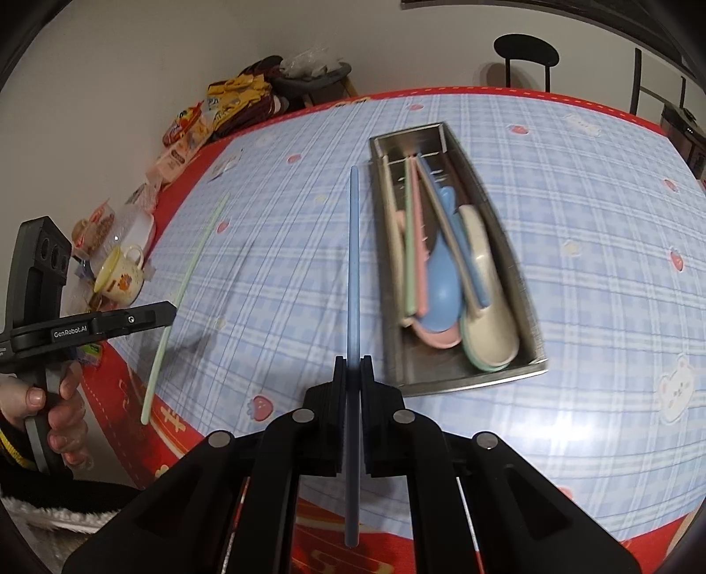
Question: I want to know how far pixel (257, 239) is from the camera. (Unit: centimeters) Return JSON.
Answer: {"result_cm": 33.2}

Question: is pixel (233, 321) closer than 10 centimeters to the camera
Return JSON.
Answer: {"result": false}

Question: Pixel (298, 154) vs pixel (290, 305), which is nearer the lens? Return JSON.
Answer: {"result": "pixel (290, 305)"}

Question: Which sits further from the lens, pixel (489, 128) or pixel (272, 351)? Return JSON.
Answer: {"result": "pixel (489, 128)"}

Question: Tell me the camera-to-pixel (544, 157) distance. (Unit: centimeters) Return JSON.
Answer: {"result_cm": 23.8}

